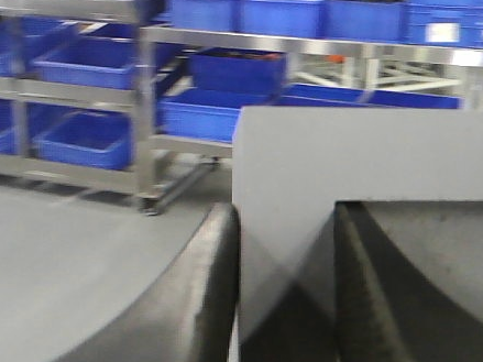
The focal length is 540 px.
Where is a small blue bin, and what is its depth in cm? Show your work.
Pixel: (274, 14)
Edge pixels: (240, 12), (322, 17)
Size in pixels = √((322 - 240)² + (17 - 12)²) = 82 px
Actual size ≈ 36.0 cm
Depth = focal length · actual size / size in pixels = 540 · 36.0 / 82 = 237.1 cm
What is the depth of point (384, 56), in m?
2.048
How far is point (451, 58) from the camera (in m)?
1.977
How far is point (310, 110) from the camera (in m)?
0.119
